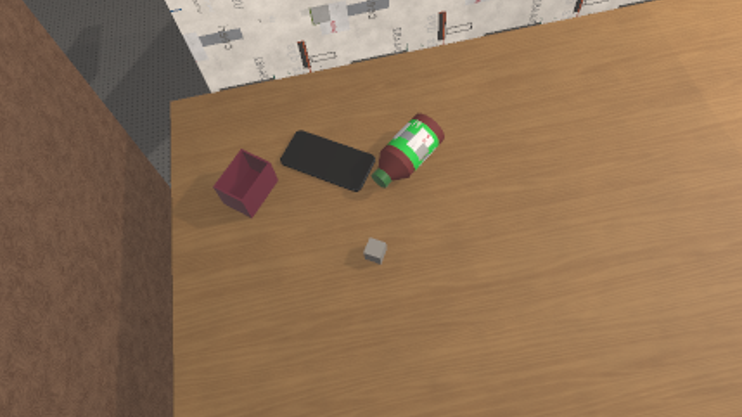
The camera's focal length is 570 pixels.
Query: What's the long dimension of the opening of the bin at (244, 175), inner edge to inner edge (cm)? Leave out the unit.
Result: 7
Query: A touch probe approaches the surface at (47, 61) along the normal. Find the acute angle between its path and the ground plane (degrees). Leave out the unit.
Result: 0
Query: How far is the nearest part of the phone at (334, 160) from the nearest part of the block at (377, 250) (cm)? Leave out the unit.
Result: 9
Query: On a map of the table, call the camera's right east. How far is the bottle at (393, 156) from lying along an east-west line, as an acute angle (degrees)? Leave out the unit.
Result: 49
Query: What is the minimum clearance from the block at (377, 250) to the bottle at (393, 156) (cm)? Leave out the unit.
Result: 9
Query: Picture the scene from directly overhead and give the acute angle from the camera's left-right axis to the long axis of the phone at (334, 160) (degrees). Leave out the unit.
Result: 24
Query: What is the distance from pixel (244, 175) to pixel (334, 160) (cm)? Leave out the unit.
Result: 15
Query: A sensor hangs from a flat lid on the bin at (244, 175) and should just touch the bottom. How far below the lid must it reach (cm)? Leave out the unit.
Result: 6
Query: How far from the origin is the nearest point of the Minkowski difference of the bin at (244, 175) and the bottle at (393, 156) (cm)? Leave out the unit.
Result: 16
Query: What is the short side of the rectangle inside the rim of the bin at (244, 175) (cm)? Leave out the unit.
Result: 5
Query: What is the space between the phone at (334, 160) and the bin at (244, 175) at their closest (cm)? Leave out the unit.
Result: 3
